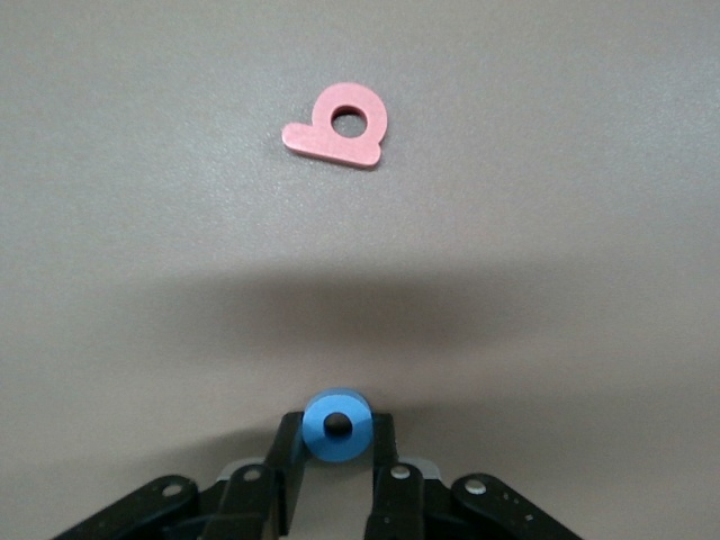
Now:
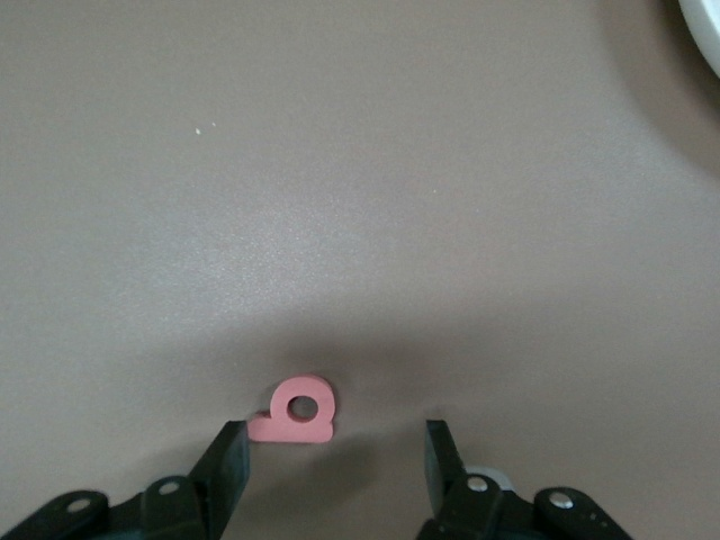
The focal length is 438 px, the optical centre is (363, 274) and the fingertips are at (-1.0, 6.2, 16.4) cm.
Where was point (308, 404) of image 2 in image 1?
[356, 124]
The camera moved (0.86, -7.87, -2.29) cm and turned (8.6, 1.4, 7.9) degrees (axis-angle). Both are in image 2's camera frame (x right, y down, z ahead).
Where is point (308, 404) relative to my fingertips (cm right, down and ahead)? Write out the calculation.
Same point in image 1: (356, 124)
Lens distortion: small
Without the rotation = (356, 124) rotated by (-8.6, -1.4, -7.9) degrees = (330, 197)
Disparity in y = 197 − 404 = -207 px
Pixels from centre = 197 − 274 = -77 px
Depth = (focal length × move down − pixels from centre × move ahead) ÷ disparity = (438 × (-7.87) − (-77) × (-2.29)) ÷ (-207) = (-3447.06 − 176.33) ÷ (-207) = -3623.39 ÷ (-207) = 17.5 cm
Right of the camera = (x − centre x) × depth ÷ focal length = (308 − 363) × 17.5 ÷ 438 = -2.2 cm
Down from the camera = (y − centre y) × depth ÷ focal length = (404 − 274) × 17.5 ÷ 438 = 5.2 cm
Offset = (right, down, depth) − fingertips = (-2.2, 5.2, 17.5) − (-1.0, 6.2, 16.4) = (-1.2, -1.0, 1.1) cm
Between the fingers? maybe
